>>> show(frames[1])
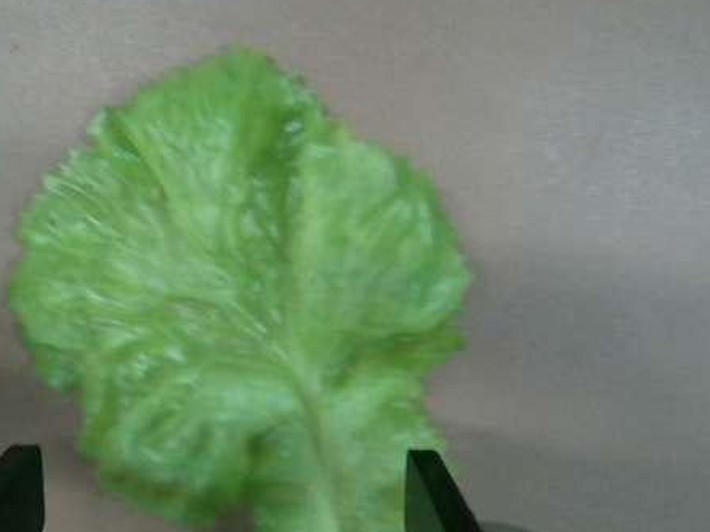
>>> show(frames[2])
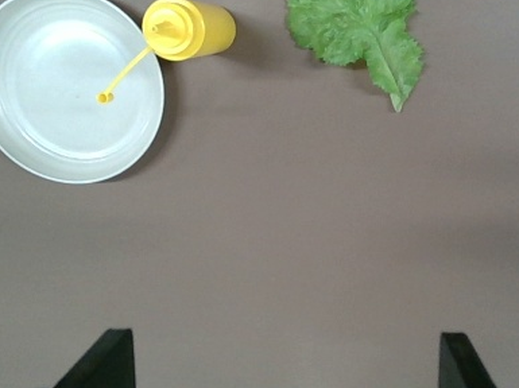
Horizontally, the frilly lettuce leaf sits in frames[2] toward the right.
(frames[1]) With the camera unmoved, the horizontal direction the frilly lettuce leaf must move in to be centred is right.
